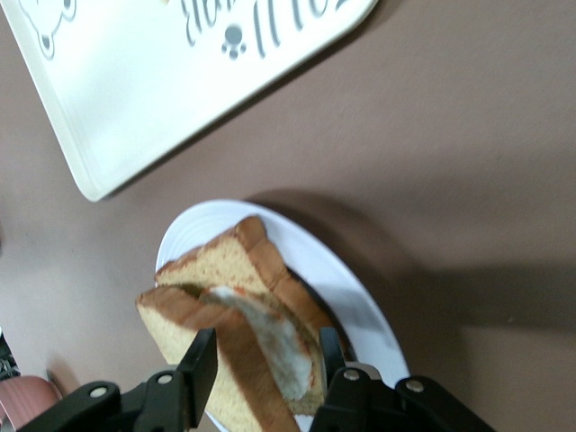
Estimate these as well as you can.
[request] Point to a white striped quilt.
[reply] white striped quilt not visible
[request] depth of point (22, 363)
Answer in cm.
[reply] 95.8 cm
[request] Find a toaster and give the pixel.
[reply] not in frame
[request] Where in the image can you see a plate?
[reply] (360, 315)
